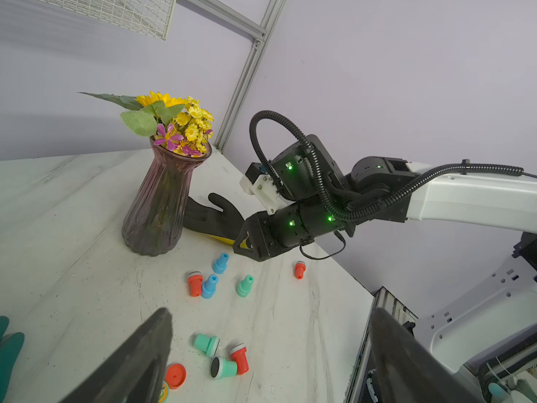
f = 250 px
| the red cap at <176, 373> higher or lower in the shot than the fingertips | lower |
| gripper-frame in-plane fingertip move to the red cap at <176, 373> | 135 millimetres to the left, then 286 millimetres down |
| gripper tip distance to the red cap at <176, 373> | 342 millimetres |
